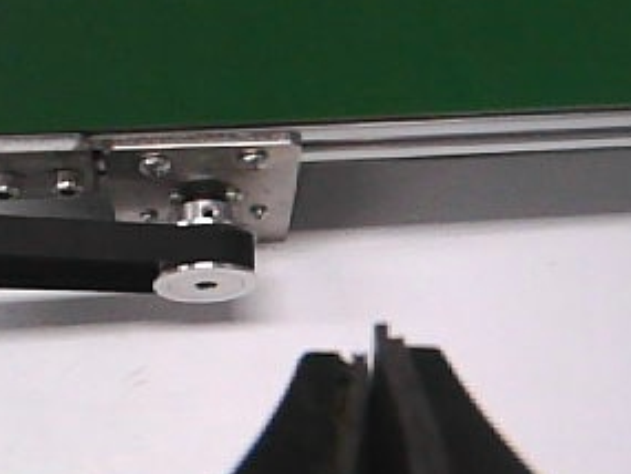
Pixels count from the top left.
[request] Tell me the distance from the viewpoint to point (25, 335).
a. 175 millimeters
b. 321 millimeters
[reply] b. 321 millimeters
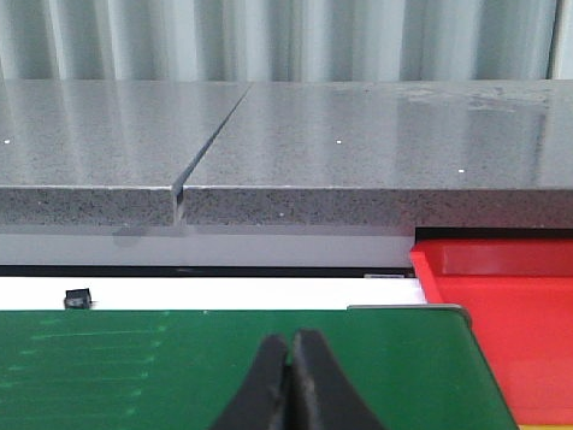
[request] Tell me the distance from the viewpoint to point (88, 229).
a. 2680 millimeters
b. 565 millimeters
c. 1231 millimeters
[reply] b. 565 millimeters
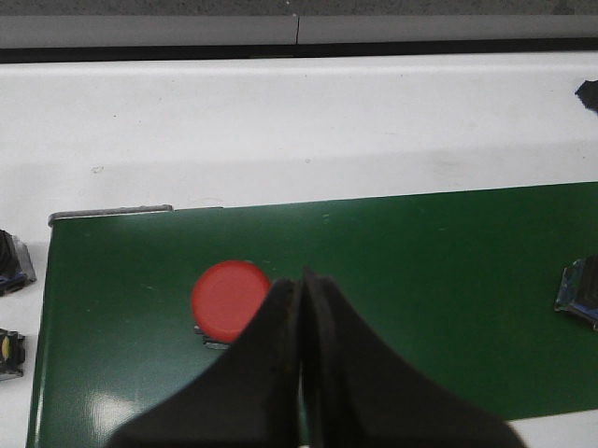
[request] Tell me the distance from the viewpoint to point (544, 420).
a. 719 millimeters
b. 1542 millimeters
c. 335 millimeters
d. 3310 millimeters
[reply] c. 335 millimeters
